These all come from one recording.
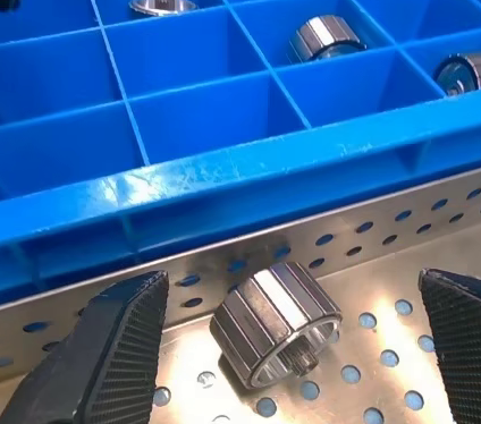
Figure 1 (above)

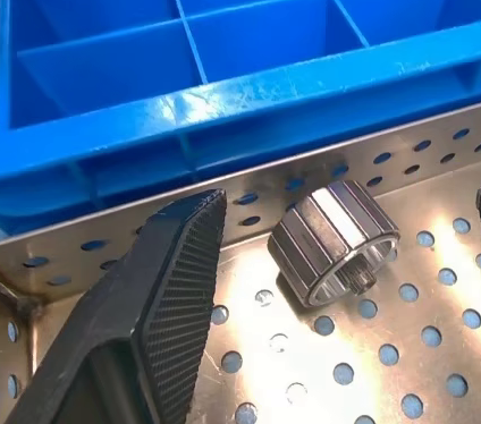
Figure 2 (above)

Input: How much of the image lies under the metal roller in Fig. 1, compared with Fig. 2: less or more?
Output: less
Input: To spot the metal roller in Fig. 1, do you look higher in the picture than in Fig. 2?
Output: no
